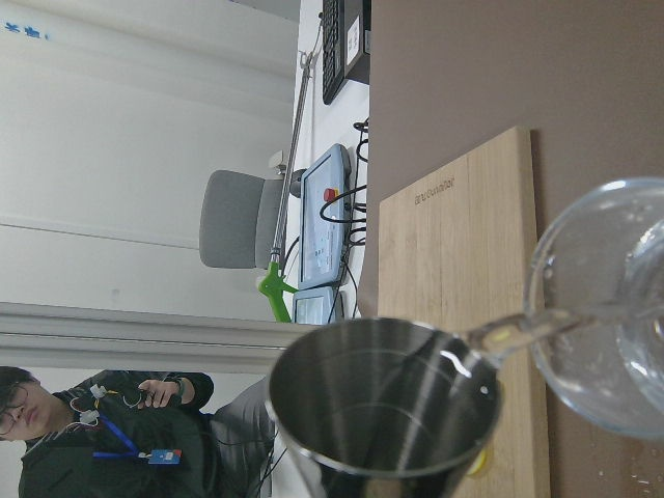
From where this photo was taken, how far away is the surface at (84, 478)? 1006 mm
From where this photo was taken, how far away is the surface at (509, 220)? 405 mm
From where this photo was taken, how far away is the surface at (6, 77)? 2280 mm
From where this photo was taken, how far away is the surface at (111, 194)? 2387 mm
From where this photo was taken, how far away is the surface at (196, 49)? 2371 mm
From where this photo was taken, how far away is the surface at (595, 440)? 327 mm
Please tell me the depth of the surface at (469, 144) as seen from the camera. 493 mm
